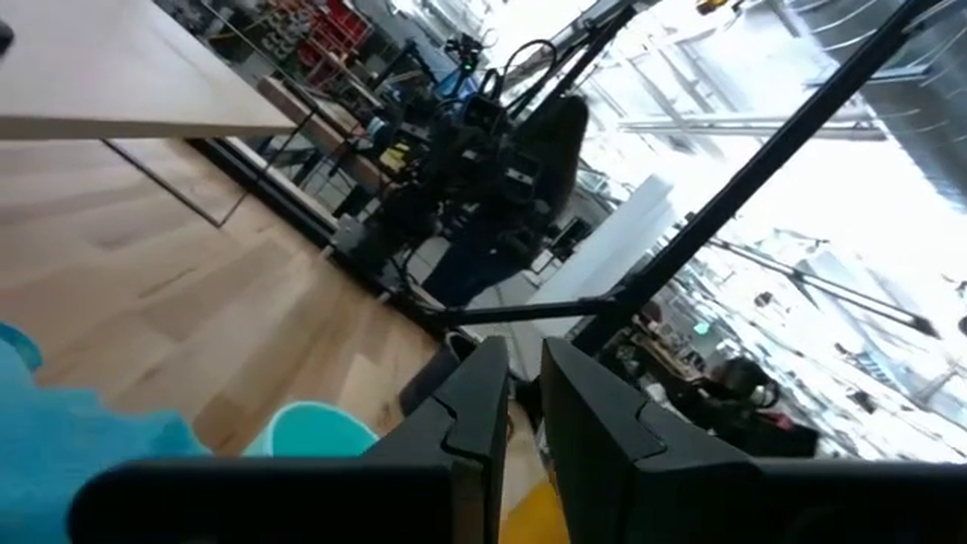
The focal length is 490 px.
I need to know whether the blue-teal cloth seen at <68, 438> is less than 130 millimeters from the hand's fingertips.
no
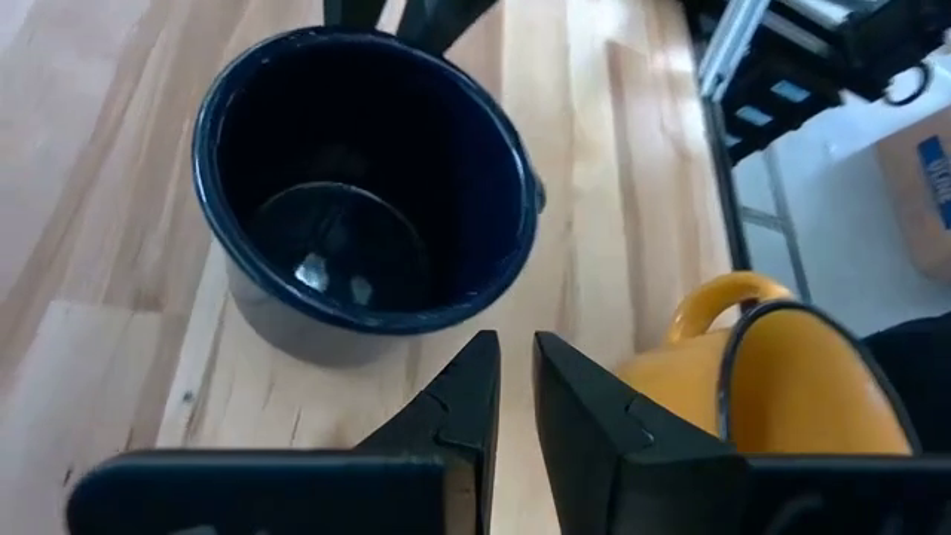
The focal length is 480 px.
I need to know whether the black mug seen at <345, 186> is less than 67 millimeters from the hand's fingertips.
no
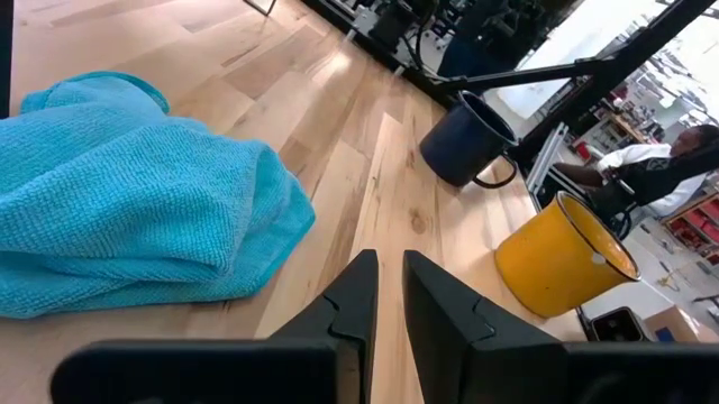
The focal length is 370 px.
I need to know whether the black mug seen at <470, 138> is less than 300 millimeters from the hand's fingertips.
no
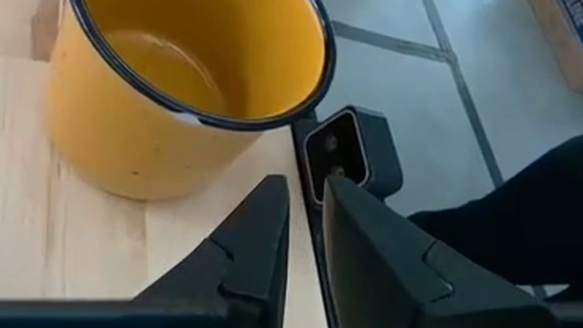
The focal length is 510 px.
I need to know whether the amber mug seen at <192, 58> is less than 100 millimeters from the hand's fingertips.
no
